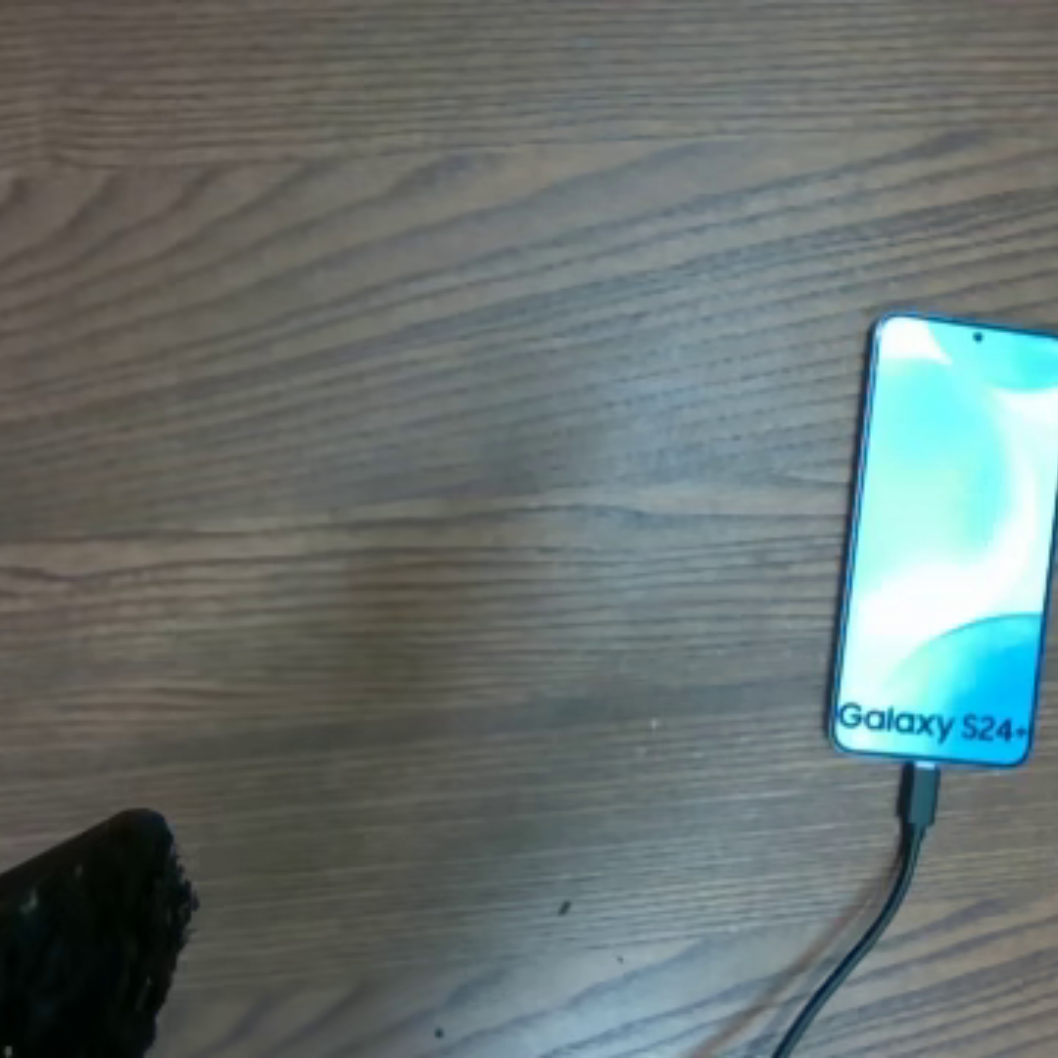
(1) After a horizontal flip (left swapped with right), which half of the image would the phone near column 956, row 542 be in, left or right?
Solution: Left.
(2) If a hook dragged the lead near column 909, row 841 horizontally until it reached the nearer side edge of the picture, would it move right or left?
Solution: Right.
